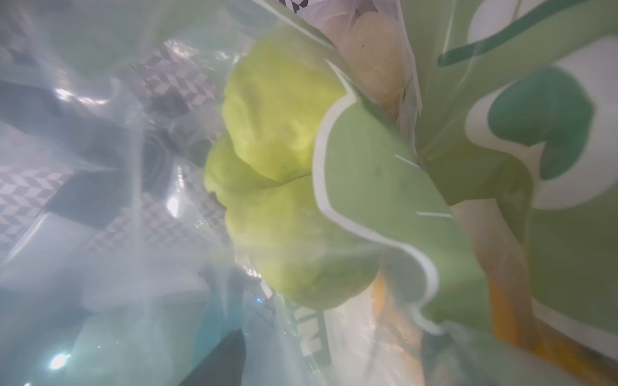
For my depth test, please say which of the point at x=421, y=359 and the point at x=505, y=151 is the farther object.
(A) the point at x=505, y=151
(B) the point at x=421, y=359
A
I'm trying to tell which is farther from the camera, the point at x=485, y=57 or the point at x=237, y=335.
(A) the point at x=485, y=57
(B) the point at x=237, y=335
A
How far is the point at x=459, y=10 from me, looking through this camera?
(A) 0.223 meters
(B) 0.111 meters
(C) 0.056 meters
B
